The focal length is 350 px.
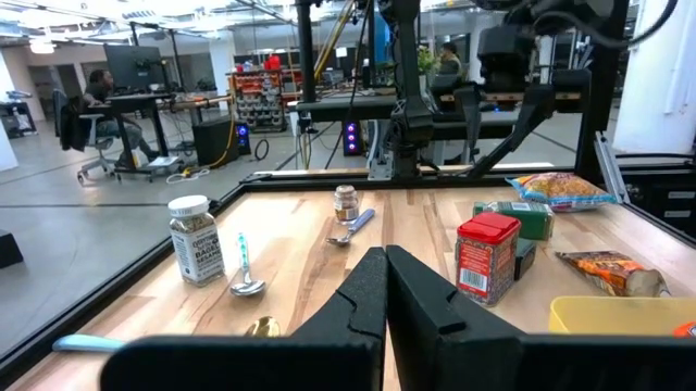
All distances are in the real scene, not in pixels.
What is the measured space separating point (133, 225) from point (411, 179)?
289.3 centimetres

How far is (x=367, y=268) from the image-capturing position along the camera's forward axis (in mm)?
87

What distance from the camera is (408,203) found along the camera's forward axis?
2.216 feet

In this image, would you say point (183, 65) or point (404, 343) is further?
point (183, 65)

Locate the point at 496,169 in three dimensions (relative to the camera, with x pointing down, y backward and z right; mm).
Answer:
(-64, -777, 321)

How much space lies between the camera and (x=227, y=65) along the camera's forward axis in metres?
4.94

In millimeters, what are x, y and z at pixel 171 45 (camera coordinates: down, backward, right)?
(-2122, -4812, -2480)

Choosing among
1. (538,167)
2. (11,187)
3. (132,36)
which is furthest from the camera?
(132,36)

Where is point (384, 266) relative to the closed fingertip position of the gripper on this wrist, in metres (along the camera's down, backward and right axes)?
(-0.002, 0.020, -0.002)

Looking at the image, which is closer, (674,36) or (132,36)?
(674,36)

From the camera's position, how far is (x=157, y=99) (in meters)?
3.96

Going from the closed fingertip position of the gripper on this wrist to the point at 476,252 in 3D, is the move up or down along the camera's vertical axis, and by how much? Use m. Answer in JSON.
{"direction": "down", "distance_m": 0.036}

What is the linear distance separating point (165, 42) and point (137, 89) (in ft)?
3.98

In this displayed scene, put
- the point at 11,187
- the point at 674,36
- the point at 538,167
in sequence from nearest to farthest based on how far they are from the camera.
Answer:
1. the point at 538,167
2. the point at 674,36
3. the point at 11,187

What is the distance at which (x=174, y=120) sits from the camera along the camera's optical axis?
4.63 metres

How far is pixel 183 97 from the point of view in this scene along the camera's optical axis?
4552mm

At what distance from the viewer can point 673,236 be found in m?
0.49

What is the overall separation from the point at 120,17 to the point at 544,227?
18.898ft

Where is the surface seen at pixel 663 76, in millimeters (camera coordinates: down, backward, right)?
(-1179, -3357, 3011)

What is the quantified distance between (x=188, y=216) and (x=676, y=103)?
456.9 centimetres

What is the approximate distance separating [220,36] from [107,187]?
2461 mm

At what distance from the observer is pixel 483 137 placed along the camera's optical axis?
1180 mm

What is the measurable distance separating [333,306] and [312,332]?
1.1cm

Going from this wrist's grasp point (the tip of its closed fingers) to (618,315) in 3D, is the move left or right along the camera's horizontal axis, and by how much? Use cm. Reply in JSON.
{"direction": "right", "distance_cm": 19.5}

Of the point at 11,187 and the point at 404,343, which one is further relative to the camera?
the point at 11,187

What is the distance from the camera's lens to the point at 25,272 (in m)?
2.26

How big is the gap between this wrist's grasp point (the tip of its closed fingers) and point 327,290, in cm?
32.6
